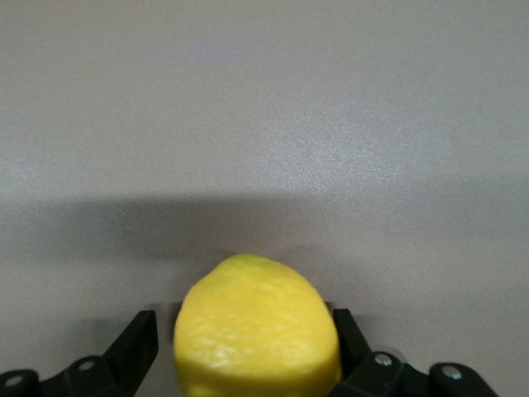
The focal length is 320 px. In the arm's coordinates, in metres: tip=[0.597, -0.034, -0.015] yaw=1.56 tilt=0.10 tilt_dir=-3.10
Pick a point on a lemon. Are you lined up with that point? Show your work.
Lemon: at (257, 327)
Spot straight below the gripper: (245, 316)
Gap right in the image ≈ 0.008 m
Gap up in the image ≈ 0.017 m, ignoring height (the point only appears below the landing spot because of the viewpoint)
Image right, in the arm's axes = (cos(yaw), sin(yaw)) = (cos(1.56), sin(1.56)) = (0.011, 1.000)
Image up, in the arm's axes = (-sin(yaw), cos(yaw)) = (-1.000, 0.011)
Move = gap right · image right + gap up · image up = 0.008 · (0.011, 1.000) + 0.017 · (-1.000, 0.011) = (-0.017, 0.008) m
Target = tip + move = (0.597, -0.034) + (-0.017, 0.008) = (0.580, -0.026) m
Distance to move = √((-0.017)² + 0.008²) = 0.019 m
Lined up (within 0.02 m)? 0.019 < 0.02, so yes
